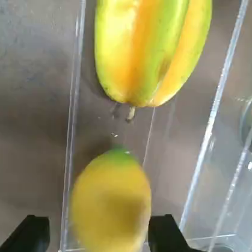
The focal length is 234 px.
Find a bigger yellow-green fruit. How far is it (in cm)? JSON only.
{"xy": [152, 49], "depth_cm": 12.4}
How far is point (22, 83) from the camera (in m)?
0.170
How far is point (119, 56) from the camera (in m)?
0.134
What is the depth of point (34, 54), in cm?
16.5
